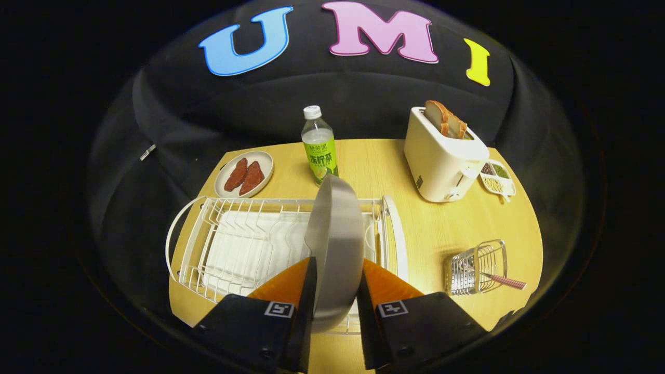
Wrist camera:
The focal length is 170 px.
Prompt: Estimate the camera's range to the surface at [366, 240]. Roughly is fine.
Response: 289 mm.

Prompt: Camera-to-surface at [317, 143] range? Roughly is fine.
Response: 289 mm.

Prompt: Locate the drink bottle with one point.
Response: [319, 146]

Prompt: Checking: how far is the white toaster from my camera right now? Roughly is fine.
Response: 250 mm.

